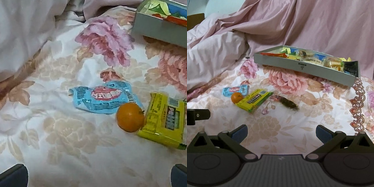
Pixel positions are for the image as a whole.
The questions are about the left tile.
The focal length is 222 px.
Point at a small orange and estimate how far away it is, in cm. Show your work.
Position in the image: (129, 116)
Edge pixels: (119, 106), (140, 128)
Span in the image = sqrt((140 - 119)**2 + (128 - 106)**2) = 30 px
Real span ~ 3.7 cm
Depth = focal length * real span / span in the image = 222 * 3.7 / 30 = 27.4 cm
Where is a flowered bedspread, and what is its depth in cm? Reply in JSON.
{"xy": [67, 145], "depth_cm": 23.1}
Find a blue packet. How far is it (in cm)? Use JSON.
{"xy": [101, 98], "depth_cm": 29.3}
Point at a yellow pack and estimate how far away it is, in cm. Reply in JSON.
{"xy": [165, 120], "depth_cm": 27.2}
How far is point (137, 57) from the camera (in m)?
0.379
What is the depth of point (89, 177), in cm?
20.7
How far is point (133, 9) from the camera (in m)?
0.493
